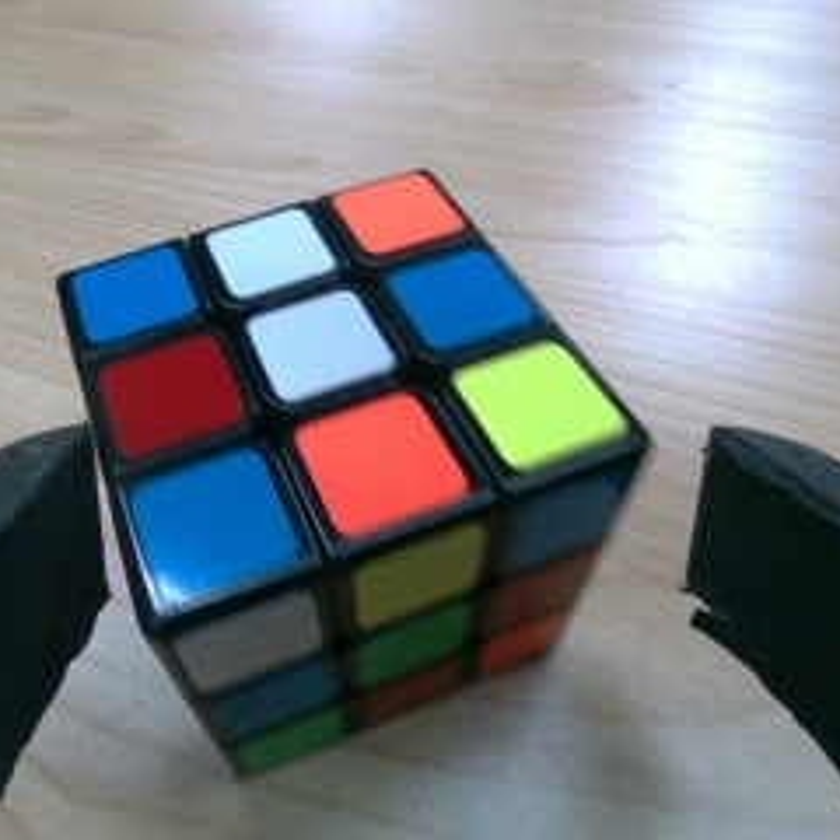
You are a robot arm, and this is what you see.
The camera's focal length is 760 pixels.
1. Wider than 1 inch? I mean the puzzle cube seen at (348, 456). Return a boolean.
true
